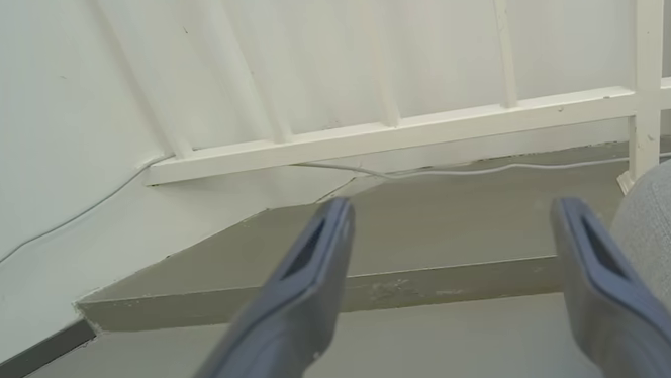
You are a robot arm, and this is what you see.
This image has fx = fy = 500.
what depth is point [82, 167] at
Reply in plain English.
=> Estimated at 90.6 centimeters.
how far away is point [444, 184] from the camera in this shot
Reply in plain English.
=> About 96.0 centimeters.
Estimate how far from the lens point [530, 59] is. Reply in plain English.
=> About 88.7 centimeters from the camera.
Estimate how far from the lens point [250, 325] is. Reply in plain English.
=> Its depth is about 8.0 centimeters.
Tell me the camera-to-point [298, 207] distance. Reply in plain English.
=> That's 106.9 centimeters.
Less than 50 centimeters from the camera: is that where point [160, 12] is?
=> nope
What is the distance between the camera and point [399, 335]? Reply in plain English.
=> Close to 74.6 centimeters.
